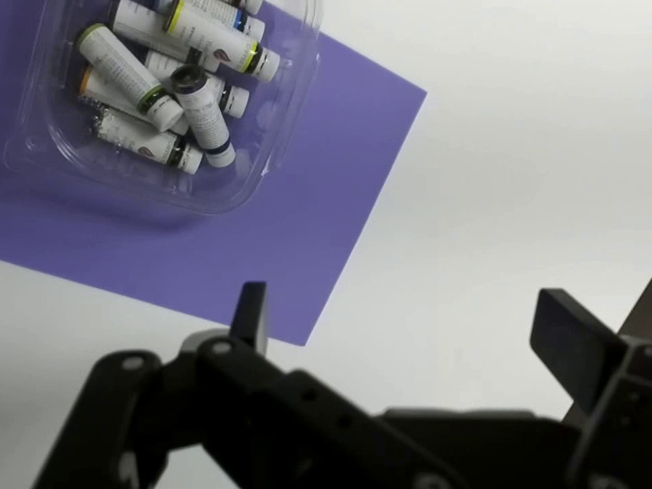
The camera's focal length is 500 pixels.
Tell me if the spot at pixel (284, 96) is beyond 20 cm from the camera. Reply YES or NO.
YES
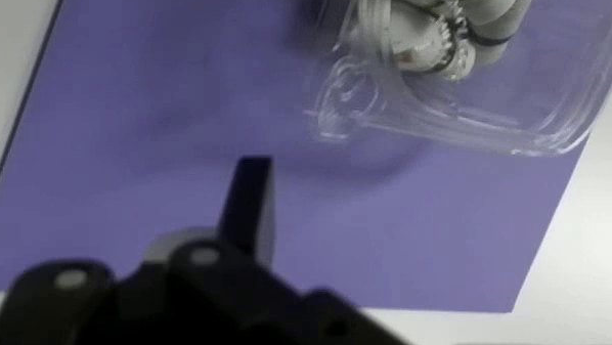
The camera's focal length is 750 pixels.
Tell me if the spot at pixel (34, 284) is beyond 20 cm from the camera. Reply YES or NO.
NO
